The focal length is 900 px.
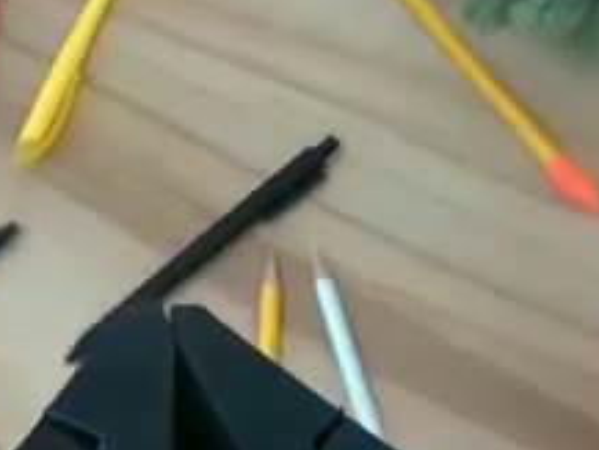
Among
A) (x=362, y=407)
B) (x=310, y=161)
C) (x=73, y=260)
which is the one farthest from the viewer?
(x=73, y=260)

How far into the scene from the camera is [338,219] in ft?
1.200

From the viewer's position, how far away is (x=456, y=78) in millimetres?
368

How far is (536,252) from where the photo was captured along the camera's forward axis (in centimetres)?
34.5

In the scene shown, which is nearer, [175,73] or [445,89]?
[445,89]

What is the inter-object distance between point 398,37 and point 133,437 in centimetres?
32.5

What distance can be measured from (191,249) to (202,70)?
0.084 meters

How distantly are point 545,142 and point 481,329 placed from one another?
0.233ft

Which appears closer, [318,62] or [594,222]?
[594,222]

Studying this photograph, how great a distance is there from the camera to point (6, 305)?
394mm

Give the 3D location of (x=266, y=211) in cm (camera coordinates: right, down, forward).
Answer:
(-1.5, -0.6, 37.0)

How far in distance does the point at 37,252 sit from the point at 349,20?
170 mm

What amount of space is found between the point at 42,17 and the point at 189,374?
382 mm

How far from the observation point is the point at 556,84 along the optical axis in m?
0.357

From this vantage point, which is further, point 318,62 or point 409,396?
point 318,62

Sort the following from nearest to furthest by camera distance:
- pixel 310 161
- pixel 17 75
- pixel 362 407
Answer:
pixel 362 407 → pixel 310 161 → pixel 17 75

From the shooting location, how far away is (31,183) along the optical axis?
16.03 inches

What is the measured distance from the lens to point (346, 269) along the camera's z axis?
360 millimetres

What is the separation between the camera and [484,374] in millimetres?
338

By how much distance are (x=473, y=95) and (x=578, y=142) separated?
0.041m

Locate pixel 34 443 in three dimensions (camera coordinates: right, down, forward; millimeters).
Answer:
(-21, 17, 68)

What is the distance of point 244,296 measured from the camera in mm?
367

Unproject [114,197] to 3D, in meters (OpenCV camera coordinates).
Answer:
(-0.082, -0.012, 0.394)
